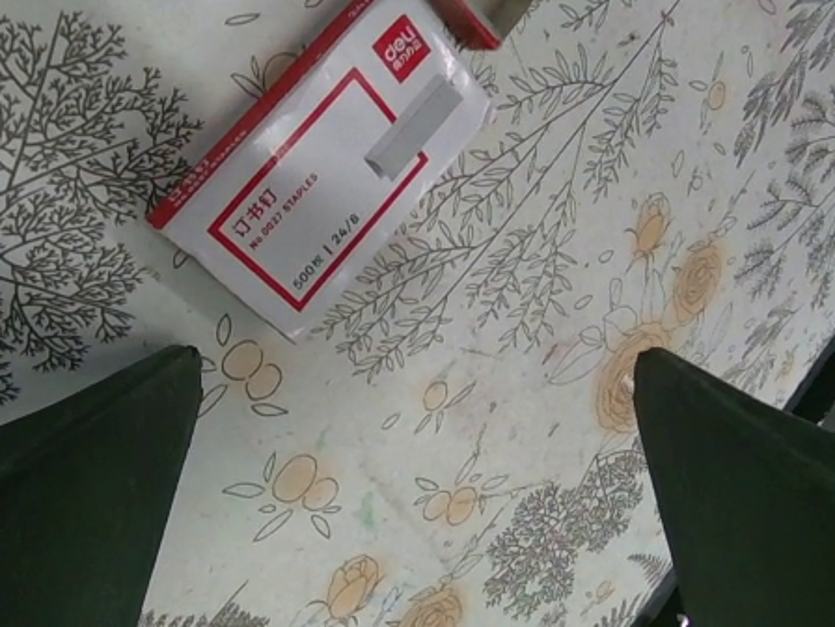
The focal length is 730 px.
[request] How wide is the red-printed box at (315, 178) from the gripper's point of view? Measure in mm. A rough figure will do. Format: JSON
[reply] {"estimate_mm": 38}
[request] Along the viewing direction, how far away is the red-printed box at (315, 178)? Measure in mm. A rough figure will do. Format: JSON
[reply] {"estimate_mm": 142}
[request] I'm curious how long the red-printed box at (315, 178) is. Measure in mm. A rough figure will do. Format: JSON
[reply] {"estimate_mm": 67}
